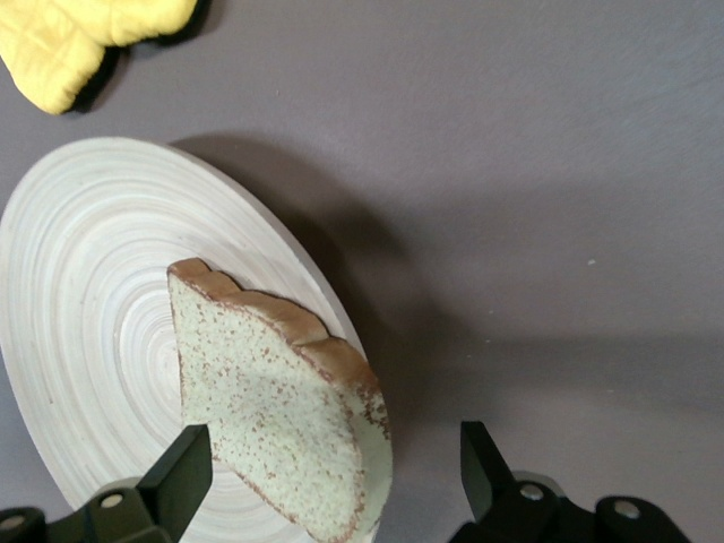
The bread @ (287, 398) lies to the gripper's left.
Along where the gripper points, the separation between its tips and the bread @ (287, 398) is 33 millimetres.
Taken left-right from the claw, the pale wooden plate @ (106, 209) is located 137 millimetres left.
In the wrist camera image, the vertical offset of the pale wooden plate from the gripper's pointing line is 86 millimetres up.
